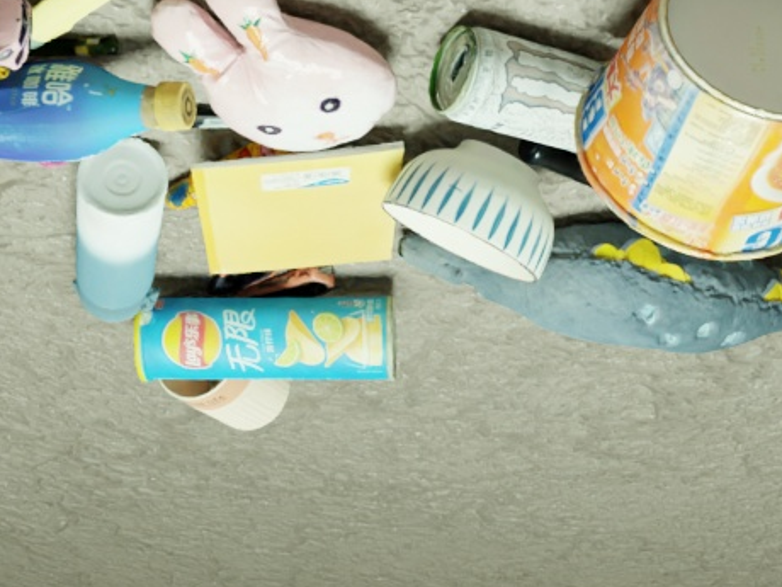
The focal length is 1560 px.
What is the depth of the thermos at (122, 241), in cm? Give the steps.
Edges: (122, 140), (122, 321)
Real size across the line of sight ≈ 13.6 cm
Size in the image = 321 - 140 = 181 px
Distance = focal length * real size / size in the image = 1560 * 13.6 / 181 = 117.2 cm
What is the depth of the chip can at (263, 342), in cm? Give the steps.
Edges: (133, 340), (392, 337)
Real size across the line of sight ≈ 21.2 cm
Size in the image = sqrt((392 - 133)^2 + (340 - 337)^2) = 259 px
Distance = focal length * real size / size in the image = 1560 * 21.2 / 259 = 127.7 cm
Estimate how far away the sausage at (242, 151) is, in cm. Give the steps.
Edges: (167, 207), (278, 150)
Real size across the line of sight ≈ 8.8 cm
Size in the image = sqrt((278 - 167)^2 + (207 - 150)^2) = 125 px
Distance = focal length * real size / size in the image = 1560 * 8.8 / 125 = 109.8 cm
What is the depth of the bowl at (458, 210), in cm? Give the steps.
Edges: (402, 168), (553, 243)
Real size across the line of sight ≈ 11.3 cm
Size in the image = sqrt((553 - 402)^2 + (243 - 168)^2) = 169 px
Distance = focal length * real size / size in the image = 1560 * 11.3 / 169 = 104.3 cm
